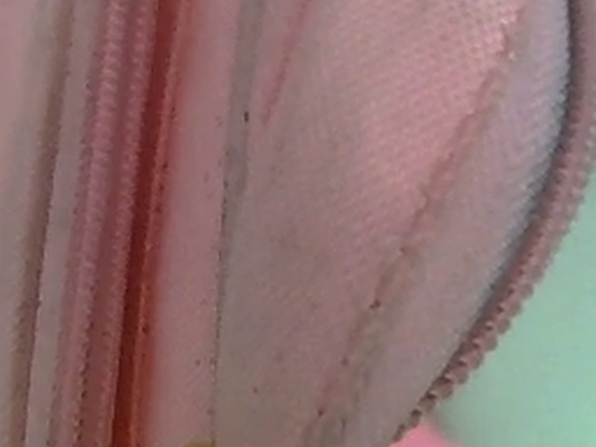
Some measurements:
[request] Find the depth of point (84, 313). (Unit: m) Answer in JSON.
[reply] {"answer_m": 0.119}
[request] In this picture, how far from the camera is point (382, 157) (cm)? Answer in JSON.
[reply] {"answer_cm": 7.8}
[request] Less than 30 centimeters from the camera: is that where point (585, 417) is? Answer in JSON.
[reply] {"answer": true}
